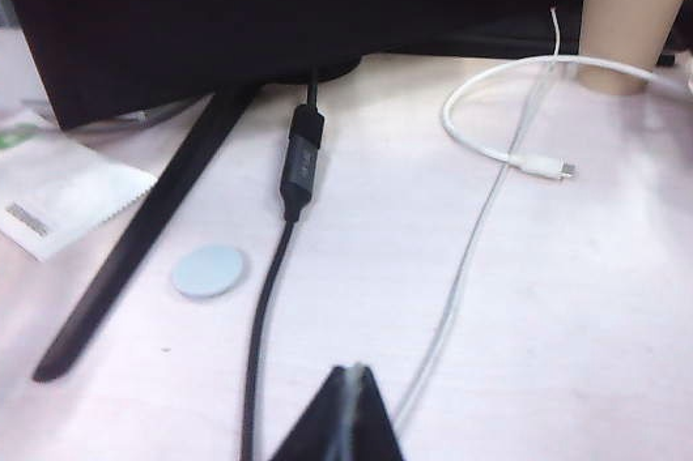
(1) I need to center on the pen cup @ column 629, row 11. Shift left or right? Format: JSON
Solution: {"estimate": "right"}
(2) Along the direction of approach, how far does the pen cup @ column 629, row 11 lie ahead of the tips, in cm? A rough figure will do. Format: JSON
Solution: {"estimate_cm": 34}
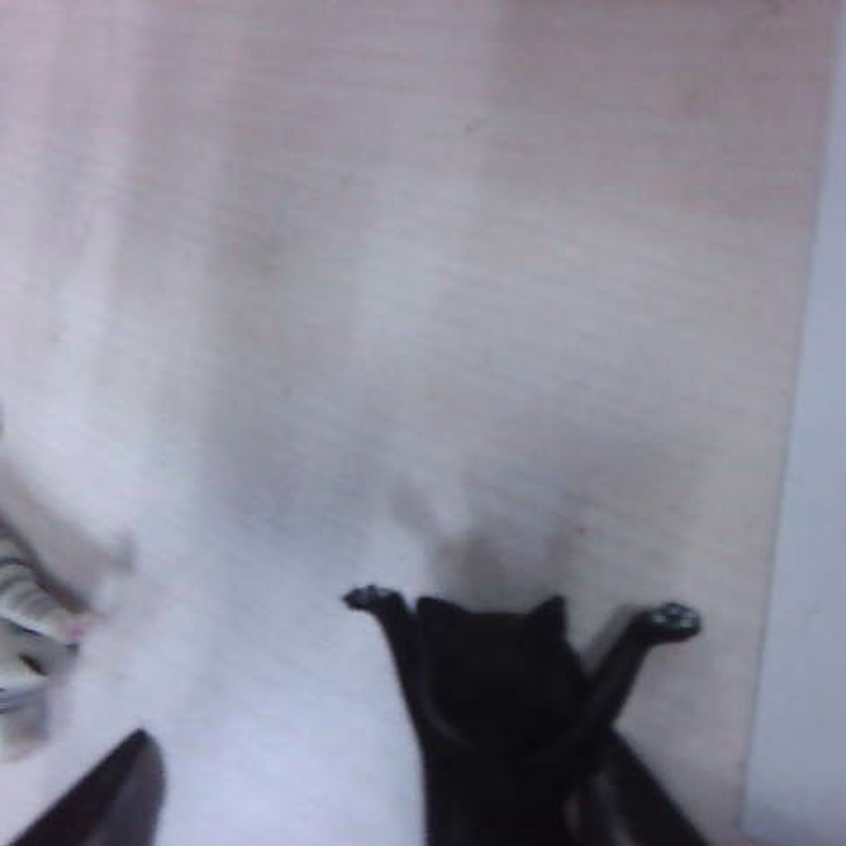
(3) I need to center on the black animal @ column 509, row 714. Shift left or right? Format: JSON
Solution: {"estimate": "right"}
